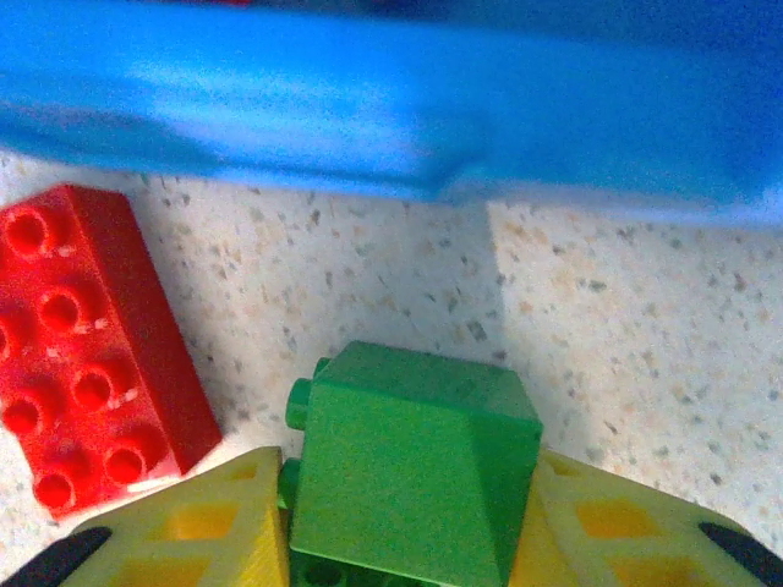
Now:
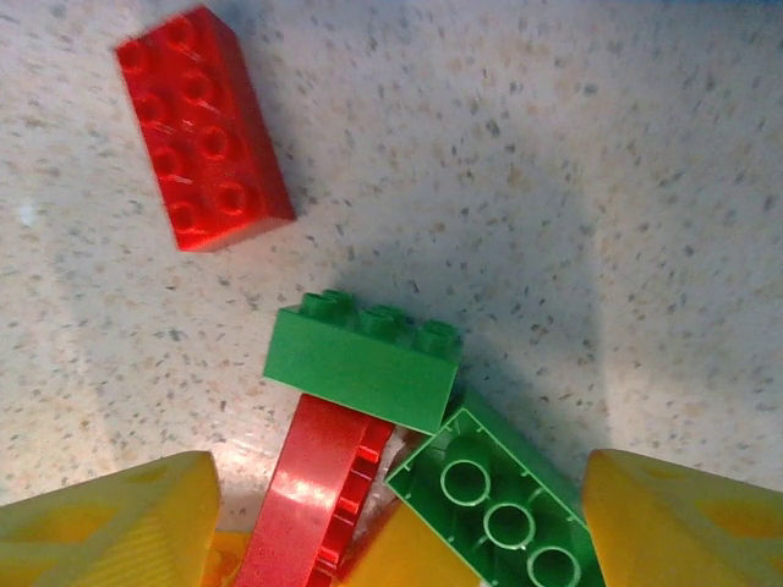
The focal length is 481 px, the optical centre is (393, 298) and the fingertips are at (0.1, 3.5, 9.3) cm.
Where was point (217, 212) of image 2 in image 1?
[103, 479]
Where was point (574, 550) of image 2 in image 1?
out of view
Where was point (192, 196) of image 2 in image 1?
[67, 459]
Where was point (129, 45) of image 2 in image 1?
out of view
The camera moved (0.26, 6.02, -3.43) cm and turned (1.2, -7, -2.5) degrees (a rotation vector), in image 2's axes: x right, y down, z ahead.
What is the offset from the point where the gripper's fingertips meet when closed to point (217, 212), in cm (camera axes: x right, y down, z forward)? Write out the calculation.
Same point in image 1: (103, 479)
Lens distortion: small
With the camera's turn undone = (103, 479) rotated by (-1.2, 7, 2.5) degrees = (169, 468)
Disparity in y = 468 - 212 = 256 px
Pixels from centre = 468 - 298 = 170 px
Depth = (focal length * move down - pixels from centre * move ahead) / disparity = (481 * 6.02 - 170 * (-3.43)) / 256 = (2895.62 - (-583.1)) / 256 = 3478.72 / 256 = 13.6 cm
Right of the camera = (x - centre x) * depth / focal length = (217 - 393) * 13.6 / 481 = -5.0 cm
Down from the camera = (y - centre y) * depth / focal length = (212 - 298) * 13.6 / 481 = -2.4 cm
From the fingertips = (right, down, depth) - fingertips = (-5.0, -2.4, 13.6) - (0.1, 3.5, 9.3) = (-5.1, -5.9, 4.3) cm
Between the fingers? no
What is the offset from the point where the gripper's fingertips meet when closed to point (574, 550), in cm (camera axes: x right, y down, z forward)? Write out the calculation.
Same point in image 1: out of view, so can't triangulate
Depth ~ 12.4 cm
Right of the camera = (x - centre x) * depth / focal length = (574 - 393) * 12.4 / 481 = 4.7 cm
Down from the camera = (y - centre y) * depth / focal length = (550 - 298) * 12.4 / 481 = 6.5 cm
From the fingertips = (right, down, depth) - fingertips = (4.7, 6.5, 12.4) - (0.1, 3.5, 9.3) = (4.6, 3.0, 3.1) cm
Between the fingers? no
